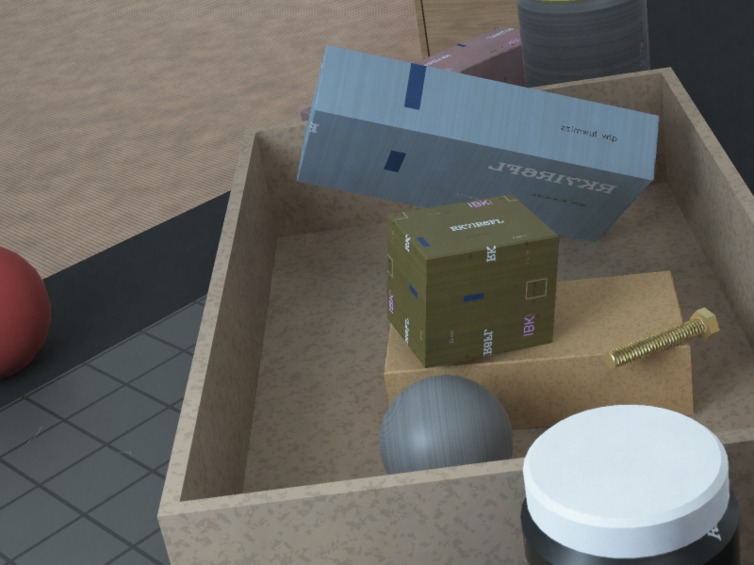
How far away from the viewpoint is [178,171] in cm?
261.3

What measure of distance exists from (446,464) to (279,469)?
107 millimetres

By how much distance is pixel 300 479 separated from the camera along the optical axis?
0.597m

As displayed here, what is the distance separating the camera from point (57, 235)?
242.2cm

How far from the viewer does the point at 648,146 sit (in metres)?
0.675

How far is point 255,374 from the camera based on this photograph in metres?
0.676

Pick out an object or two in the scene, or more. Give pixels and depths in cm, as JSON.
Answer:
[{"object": "jar", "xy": [629, 492], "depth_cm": 38.4}, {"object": "ball", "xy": [444, 427], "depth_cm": 53.0}]

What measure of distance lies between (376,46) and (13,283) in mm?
2506

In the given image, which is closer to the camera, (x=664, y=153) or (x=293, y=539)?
(x=293, y=539)

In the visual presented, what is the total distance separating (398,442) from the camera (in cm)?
53.7

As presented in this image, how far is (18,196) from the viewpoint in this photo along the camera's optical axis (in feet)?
8.623

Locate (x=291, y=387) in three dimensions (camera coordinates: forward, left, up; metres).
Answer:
(0.668, 0.043, -0.054)

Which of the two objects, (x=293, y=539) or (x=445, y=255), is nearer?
(x=293, y=539)

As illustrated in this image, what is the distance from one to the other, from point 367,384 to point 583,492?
281 mm

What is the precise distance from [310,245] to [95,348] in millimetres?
149

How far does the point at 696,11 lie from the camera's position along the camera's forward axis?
1109mm

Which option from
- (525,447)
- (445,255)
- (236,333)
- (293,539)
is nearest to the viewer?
(293,539)

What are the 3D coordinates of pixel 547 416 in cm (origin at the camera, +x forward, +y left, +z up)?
(60.0, -7.8, -6.1)
